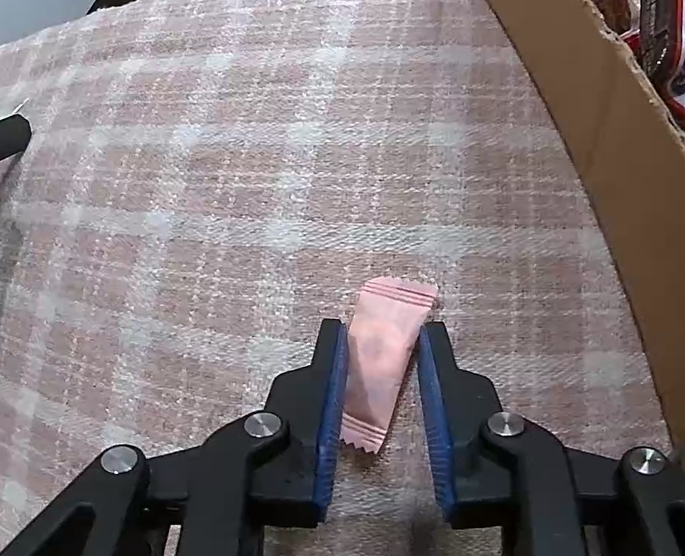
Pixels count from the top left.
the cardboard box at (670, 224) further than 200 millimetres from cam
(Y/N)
N

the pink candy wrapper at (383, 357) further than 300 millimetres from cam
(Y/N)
N

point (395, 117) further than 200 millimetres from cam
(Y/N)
N

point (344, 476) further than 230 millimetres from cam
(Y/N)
N

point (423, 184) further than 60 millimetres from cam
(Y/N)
Y

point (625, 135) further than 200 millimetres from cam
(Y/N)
N

